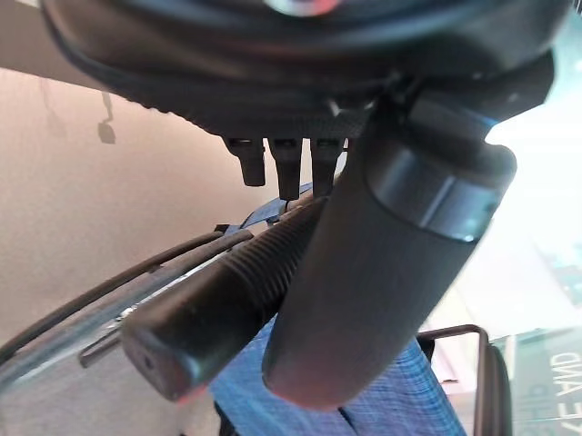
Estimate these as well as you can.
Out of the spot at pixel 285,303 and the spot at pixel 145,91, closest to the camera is the spot at pixel 145,91.
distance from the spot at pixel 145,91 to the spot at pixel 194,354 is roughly 0.062 meters
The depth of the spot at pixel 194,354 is 0.068 meters.
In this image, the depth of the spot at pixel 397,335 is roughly 0.067 meters.
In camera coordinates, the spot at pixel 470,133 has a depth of 0.055 meters.
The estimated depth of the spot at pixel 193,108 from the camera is 0.066 meters.
